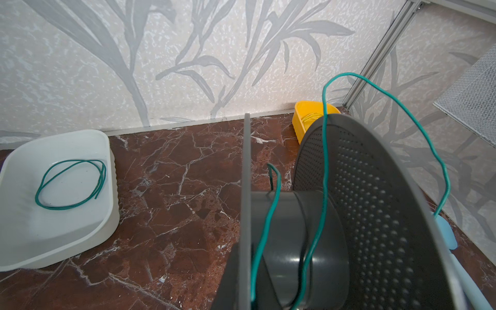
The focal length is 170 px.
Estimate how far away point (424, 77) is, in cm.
54.9
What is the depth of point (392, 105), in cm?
64.2
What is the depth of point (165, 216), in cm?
37.4
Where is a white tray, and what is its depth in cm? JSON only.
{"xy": [44, 236], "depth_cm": 31.9}
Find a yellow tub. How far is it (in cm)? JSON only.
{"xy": [309, 110], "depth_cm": 62.2}
